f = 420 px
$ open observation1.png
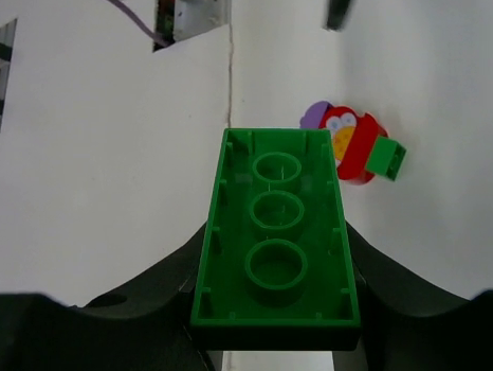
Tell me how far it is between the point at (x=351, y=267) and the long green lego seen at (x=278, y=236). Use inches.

0.7 inches

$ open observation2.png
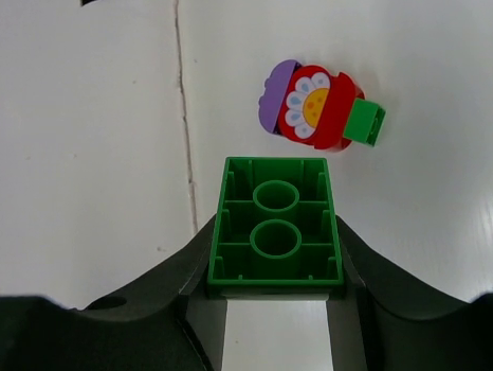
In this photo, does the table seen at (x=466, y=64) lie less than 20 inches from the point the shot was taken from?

Yes

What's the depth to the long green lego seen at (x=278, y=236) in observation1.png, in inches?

3.8 inches

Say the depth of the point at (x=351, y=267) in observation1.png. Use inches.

3.6 inches

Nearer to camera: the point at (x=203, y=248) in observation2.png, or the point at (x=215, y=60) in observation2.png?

The point at (x=203, y=248) in observation2.png

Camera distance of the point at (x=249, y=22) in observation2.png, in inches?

15.4 inches

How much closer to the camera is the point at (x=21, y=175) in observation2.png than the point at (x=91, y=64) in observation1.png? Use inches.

4.7 inches

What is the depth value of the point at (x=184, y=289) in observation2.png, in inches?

3.3 inches

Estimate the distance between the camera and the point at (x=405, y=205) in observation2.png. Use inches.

12.5 inches

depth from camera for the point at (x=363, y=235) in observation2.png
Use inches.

13.2 inches

